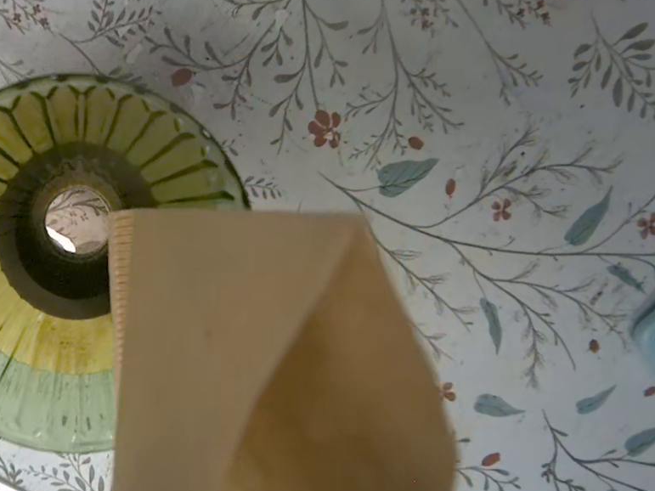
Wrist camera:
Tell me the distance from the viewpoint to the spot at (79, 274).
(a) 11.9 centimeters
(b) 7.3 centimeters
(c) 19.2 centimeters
c

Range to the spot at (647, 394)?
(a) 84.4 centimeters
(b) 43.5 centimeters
b

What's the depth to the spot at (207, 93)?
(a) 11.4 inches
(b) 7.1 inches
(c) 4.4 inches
a

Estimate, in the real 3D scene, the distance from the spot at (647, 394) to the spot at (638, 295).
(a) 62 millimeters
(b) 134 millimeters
a

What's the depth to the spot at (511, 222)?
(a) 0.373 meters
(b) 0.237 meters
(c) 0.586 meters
a

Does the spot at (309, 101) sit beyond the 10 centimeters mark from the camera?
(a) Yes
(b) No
a

